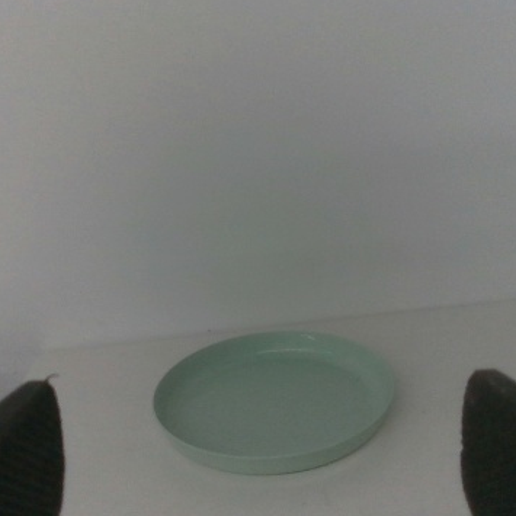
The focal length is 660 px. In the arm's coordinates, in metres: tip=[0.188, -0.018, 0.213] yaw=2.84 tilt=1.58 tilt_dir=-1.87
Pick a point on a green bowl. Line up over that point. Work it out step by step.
Green bowl: at (276, 398)
Going straight down, the gripper lands: below the picture
Offset right in the picture ≈ 0.007 m
Offset up in the picture ≈ 0.358 m
Picture right, in the arm's axes = (cos(yaw), sin(yaw)) = (cos(2.84), sin(2.84)) = (-0.955, 0.297)
Picture up, in the arm's axes = (-sin(yaw), cos(yaw)) = (-0.297, -0.955)
Move = offset right × picture right + offset up × picture up = 0.007 × (-0.955, 0.297) + 0.358 × (-0.297, -0.955) = (-0.113, -0.340) m
Target = tip + move = (0.188, -0.018) + (-0.113, -0.340) = (0.075, -0.358) m
Distance to move = √((-0.113)² + (-0.340)²) = 0.358 m
Lined up to begin with (within 0.02 m)? 0.358 ≥ 0.02, so no
